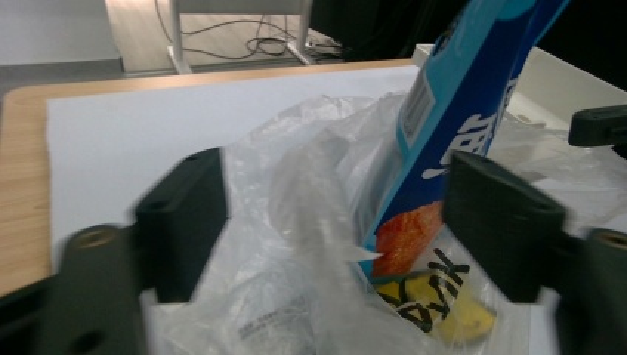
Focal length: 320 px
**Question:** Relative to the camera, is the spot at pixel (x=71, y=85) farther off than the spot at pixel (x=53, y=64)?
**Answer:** no

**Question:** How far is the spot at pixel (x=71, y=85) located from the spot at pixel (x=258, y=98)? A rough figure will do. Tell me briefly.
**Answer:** Close to 23 centimeters.

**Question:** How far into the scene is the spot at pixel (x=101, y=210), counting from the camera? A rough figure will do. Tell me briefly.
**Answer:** Around 26 centimeters.

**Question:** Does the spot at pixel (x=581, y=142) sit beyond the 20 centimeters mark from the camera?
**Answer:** yes

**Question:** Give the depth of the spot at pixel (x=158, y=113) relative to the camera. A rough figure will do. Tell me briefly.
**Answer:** Roughly 36 centimeters from the viewpoint.

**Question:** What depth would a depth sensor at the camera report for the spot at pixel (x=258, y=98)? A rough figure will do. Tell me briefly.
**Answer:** Maybe 42 centimeters.

